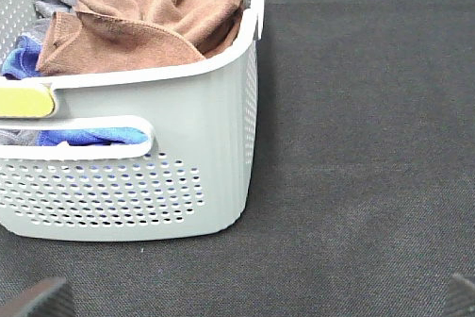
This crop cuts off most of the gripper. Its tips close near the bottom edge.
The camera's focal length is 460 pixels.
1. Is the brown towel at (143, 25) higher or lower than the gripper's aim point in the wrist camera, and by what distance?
Up 60 mm.
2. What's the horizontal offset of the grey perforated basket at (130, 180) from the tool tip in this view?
Left 93 mm.
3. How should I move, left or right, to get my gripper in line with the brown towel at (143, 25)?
Left.
